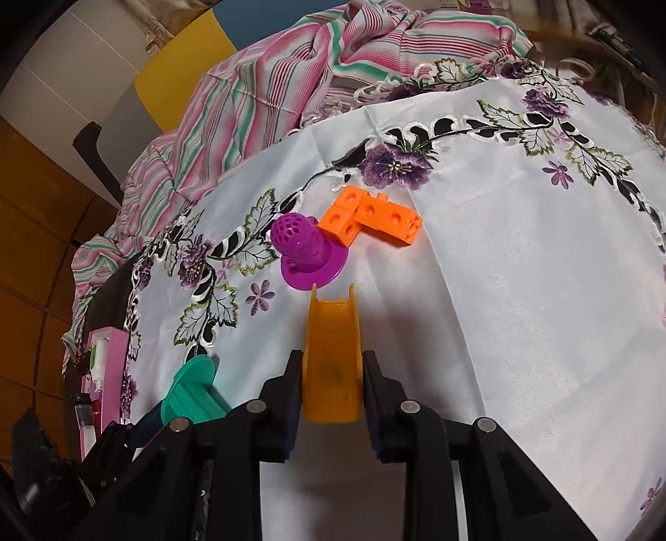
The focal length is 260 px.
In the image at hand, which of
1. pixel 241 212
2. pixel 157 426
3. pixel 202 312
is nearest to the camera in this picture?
pixel 157 426

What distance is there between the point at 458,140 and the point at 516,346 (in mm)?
176

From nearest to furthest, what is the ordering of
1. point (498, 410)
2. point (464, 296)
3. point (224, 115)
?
1. point (498, 410)
2. point (464, 296)
3. point (224, 115)

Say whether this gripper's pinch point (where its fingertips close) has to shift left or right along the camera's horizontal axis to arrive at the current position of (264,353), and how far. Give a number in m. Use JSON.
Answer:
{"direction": "left", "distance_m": 0.050}

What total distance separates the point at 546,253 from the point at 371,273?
12.2 cm

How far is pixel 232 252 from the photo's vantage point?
0.781 feet

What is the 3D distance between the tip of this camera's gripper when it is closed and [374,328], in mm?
37

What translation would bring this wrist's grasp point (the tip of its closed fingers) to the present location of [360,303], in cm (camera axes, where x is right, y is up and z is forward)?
(1.8, 2.9, 3.4)

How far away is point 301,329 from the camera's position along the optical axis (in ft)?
0.573

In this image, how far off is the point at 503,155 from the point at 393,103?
0.146 meters

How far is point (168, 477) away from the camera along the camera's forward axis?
42 mm

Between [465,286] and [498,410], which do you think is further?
[465,286]

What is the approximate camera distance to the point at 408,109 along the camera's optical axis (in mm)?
206

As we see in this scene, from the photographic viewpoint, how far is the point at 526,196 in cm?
13.6

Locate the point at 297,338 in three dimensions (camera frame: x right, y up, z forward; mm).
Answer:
(-23, -32, 173)

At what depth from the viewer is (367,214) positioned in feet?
0.550

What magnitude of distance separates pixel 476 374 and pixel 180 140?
0.723 meters

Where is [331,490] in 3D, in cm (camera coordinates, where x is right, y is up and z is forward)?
(0.0, -11.9, 12.0)

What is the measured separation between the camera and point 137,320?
0.285m

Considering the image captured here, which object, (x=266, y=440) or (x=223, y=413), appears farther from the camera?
(x=223, y=413)

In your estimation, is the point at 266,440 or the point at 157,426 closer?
the point at 266,440

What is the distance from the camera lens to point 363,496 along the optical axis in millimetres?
111

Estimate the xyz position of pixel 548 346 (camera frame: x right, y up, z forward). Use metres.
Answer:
(0.121, -0.031, 0.102)

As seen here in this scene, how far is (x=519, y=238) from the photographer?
0.429ft

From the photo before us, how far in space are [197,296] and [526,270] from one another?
0.281 metres

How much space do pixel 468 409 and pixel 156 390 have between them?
0.285 m

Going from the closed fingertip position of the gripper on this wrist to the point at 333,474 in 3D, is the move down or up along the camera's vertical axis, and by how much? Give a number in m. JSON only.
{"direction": "down", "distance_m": 0.073}
